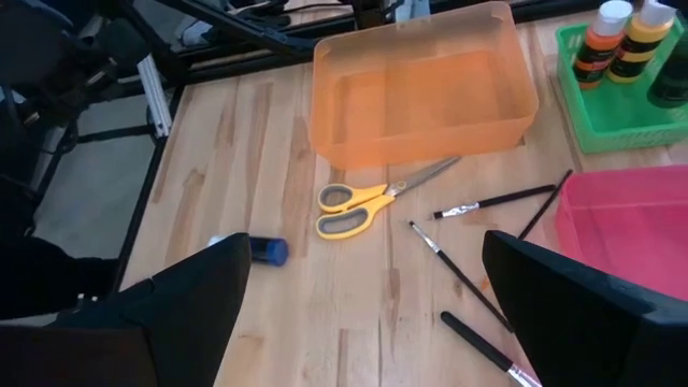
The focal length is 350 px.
forward gap from the jaw tips along the gripper's axis to the orange bottle at column 605, row 30: 29 cm
lateral move to align with the green tray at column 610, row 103: Right by 30 cm
forward gap from the jaw tips along the gripper's axis to the green tray: 32 cm
